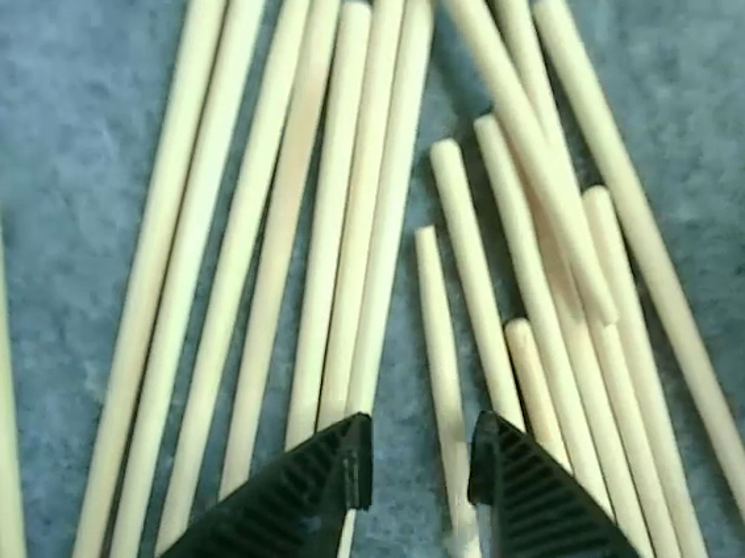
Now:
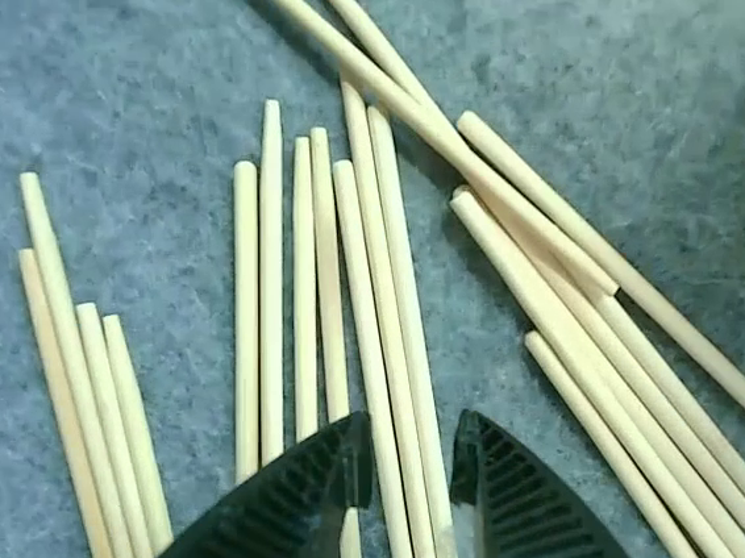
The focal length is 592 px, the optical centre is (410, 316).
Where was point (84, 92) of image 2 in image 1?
out of view
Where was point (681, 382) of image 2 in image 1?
[669, 421]
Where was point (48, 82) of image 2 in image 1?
out of view
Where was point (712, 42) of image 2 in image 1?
out of view
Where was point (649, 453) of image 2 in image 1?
[602, 486]
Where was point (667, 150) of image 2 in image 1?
out of view
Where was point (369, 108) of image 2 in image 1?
out of view
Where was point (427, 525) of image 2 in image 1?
hidden
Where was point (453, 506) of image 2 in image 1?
hidden
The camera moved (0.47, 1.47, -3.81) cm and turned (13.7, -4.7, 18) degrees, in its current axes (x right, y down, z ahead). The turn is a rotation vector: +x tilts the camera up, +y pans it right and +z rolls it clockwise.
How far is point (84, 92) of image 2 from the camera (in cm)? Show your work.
Match in image 1: out of view, so can't triangulate
Depth ≈ 15.8 cm
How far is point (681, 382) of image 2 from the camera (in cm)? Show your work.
Match in image 1: (669, 421)
Lens distortion: small
Without the rotation = (669, 421) rotated by (-13.7, 4.7, -18) degrees = (792, 477)
Parallax in x = 792 − 681 = 111 px
Pixels from centre = 792 − 410 = 382 px
Depth = (focal length × move right − pixels from centre × move ahead) ÷ parallax = (592 × 0.47 − 382 × (-3.81)) ÷ 111 = (278.24 − (-1455.42)) ÷ 111 = 1733.66 ÷ 111 = 15.6 cm
